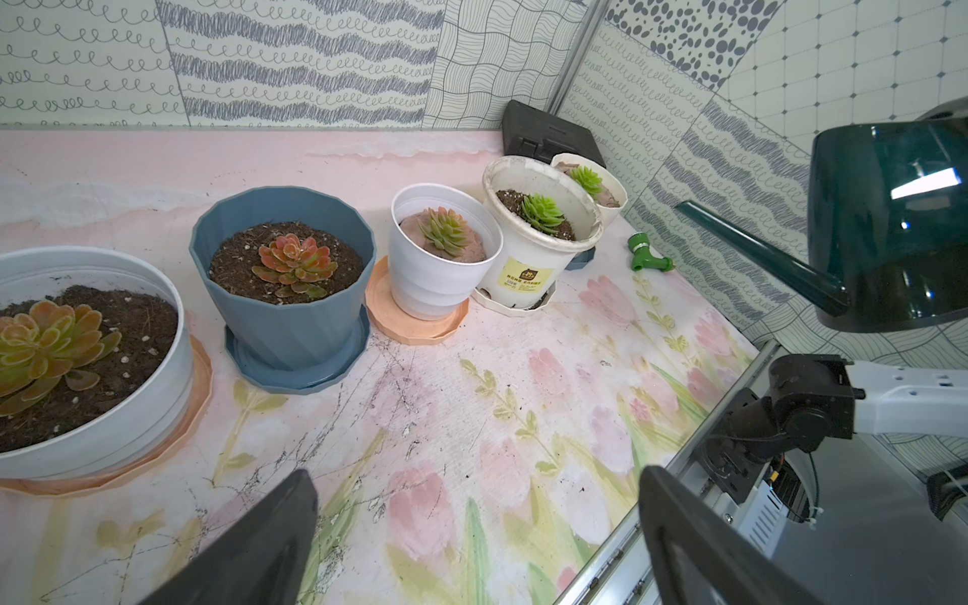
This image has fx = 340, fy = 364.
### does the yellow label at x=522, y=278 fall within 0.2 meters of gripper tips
no

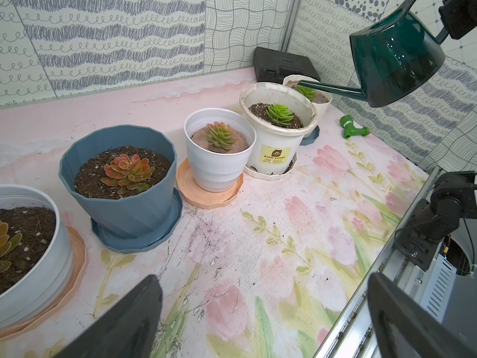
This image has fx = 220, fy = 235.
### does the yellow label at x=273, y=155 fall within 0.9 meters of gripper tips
yes

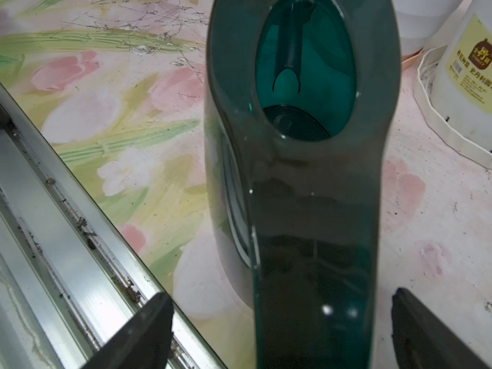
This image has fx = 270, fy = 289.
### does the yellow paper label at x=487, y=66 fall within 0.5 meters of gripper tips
yes

